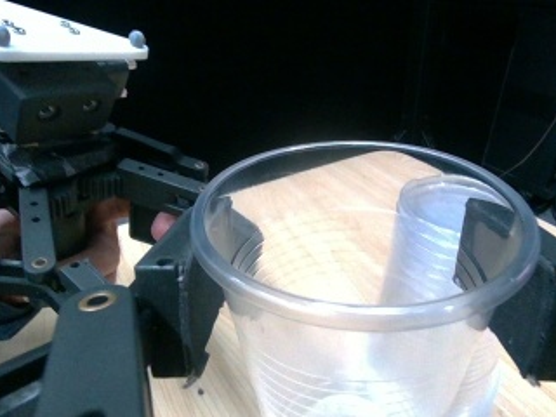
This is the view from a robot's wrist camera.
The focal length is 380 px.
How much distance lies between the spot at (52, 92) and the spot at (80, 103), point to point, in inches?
0.5in
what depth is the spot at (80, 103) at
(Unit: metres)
0.181m
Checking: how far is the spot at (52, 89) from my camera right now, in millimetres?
169mm
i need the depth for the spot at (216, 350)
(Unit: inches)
12.3in
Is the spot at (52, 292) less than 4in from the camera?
no
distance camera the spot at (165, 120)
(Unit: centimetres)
84.9cm
